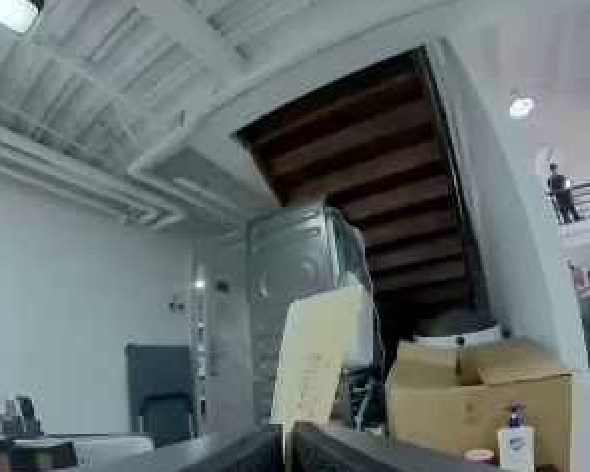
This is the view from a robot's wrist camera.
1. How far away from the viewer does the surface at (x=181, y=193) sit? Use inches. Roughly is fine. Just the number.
89
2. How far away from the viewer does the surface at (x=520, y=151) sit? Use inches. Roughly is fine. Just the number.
39
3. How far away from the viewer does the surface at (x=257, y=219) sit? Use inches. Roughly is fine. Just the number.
62
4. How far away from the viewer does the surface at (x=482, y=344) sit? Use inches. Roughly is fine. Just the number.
43
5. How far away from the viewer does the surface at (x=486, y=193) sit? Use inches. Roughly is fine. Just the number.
62
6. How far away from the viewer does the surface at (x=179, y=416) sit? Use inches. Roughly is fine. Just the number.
81
